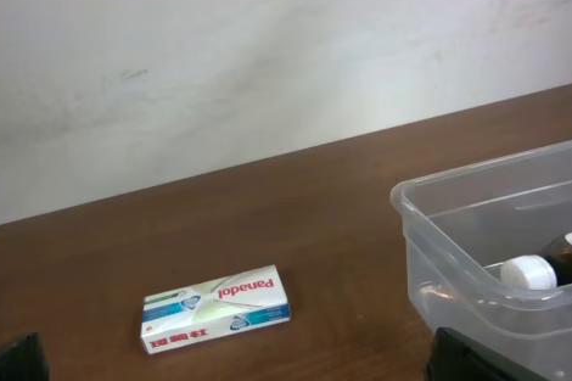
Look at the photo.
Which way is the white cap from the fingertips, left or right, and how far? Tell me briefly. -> Roughly 0.205 metres to the right for the white cap.
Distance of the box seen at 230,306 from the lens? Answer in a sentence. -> The camera is 0.326 metres from the box seen at 230,306.
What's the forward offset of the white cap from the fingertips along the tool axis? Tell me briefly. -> Approximately 0.162 metres.
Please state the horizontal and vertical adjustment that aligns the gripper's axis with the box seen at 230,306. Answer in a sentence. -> The alignment correction needed for the box seen at 230,306 in the end effector's frame is 0.009 metres to the left and 0.141 metres down.
